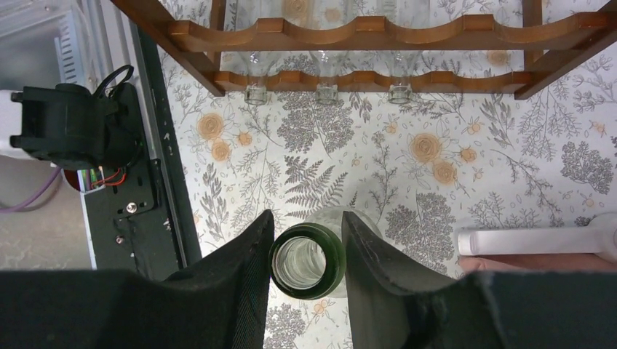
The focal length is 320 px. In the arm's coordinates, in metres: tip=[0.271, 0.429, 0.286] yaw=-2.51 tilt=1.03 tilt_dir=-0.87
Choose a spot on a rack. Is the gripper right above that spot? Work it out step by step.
Rack: pixel (579, 35)
Spot straight below the gripper: (334, 222)
Offset right in the image ~ 0.227 m
Offset up in the image ~ 0.163 m
Image right, in the arm's axes = (cos(yaw), sin(yaw)) = (cos(-2.51), sin(-2.51)) = (-0.807, -0.590)
Image up, in the arm's axes = (-sin(yaw), cos(yaw)) = (0.590, -0.807)
Move = offset right * image right + offset up * image up = 0.227 * (-0.807, -0.590) + 0.163 * (0.590, -0.807) = (-0.087, -0.265) m
Target = tip + move = (0.271, 0.429) + (-0.087, -0.265) = (0.184, 0.164) m
Distance to move = sqrt((-0.087)**2 + (-0.265)**2) = 0.279 m
Lined up (within 0.02 m)? 0.279 >= 0.02, so no
